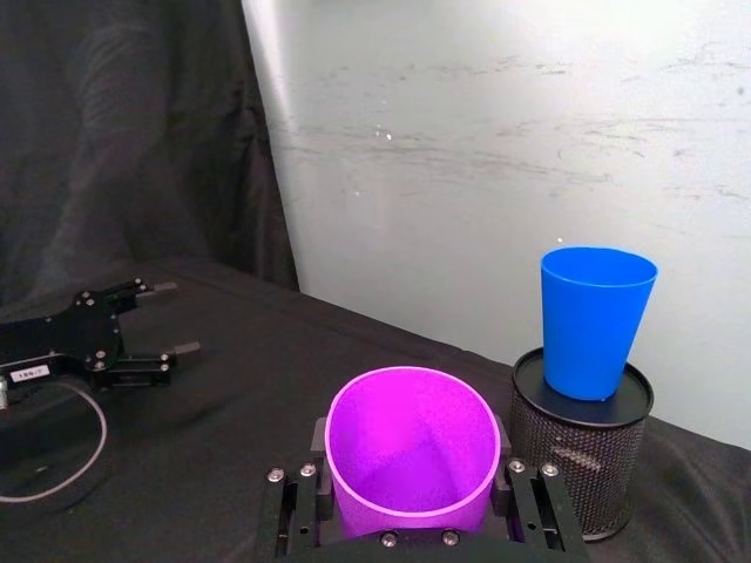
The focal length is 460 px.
Question: Next: overall length of the blue cup at [595, 287].
Answer: I make the blue cup at [595, 287] about 9.4 cm.

